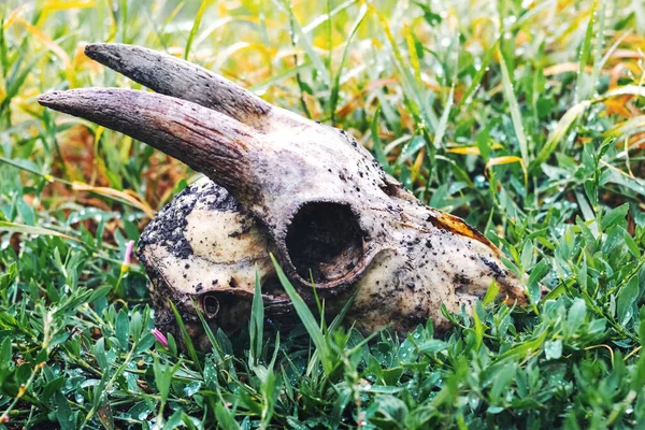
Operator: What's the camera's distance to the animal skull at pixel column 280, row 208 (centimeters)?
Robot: ~45.9 centimeters
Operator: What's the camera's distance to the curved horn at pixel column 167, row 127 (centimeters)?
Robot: ~46.1 centimeters
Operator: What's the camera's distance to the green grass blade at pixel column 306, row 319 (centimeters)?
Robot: ~43.6 centimeters
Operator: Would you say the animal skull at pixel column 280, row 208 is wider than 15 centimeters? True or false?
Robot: false
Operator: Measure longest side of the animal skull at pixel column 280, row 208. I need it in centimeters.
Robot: ~24.3 centimeters
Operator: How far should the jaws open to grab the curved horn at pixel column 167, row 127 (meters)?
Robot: ~0.024 meters
